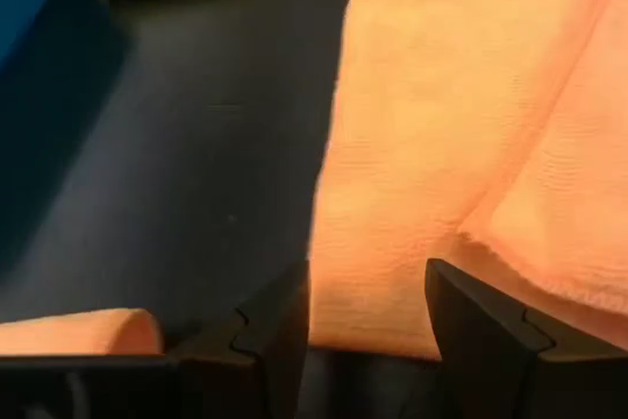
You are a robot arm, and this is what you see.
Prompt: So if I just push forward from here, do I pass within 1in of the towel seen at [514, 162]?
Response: No

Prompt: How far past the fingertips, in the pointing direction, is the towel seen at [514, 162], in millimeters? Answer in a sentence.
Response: The approach depth from the fingertips to the towel seen at [514, 162] is about 29mm.

